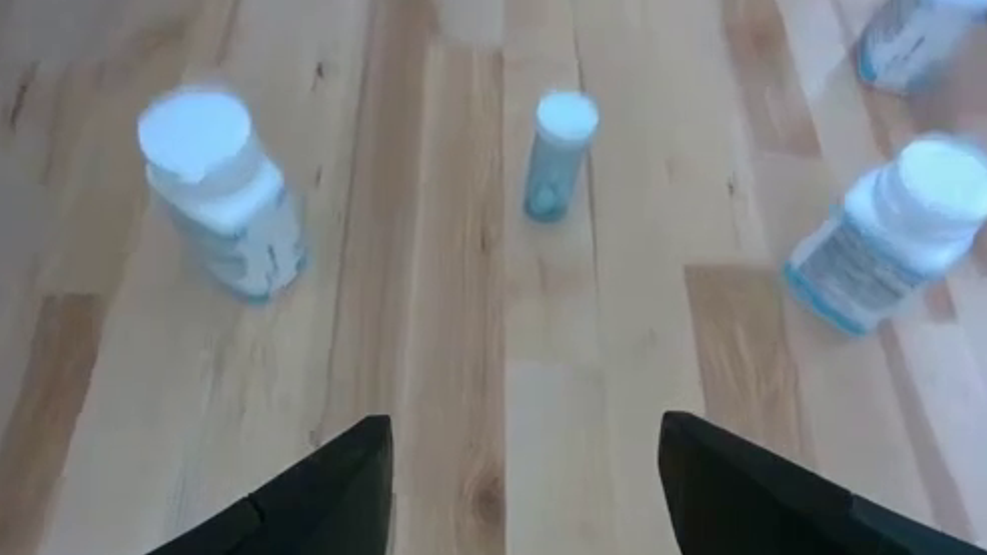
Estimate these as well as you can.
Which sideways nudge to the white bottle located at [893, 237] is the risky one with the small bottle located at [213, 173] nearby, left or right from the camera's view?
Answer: Left
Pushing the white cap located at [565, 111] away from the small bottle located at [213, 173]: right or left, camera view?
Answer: Right
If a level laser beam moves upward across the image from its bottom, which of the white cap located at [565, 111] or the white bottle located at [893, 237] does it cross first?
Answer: The white bottle
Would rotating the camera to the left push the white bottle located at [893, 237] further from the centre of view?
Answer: Yes
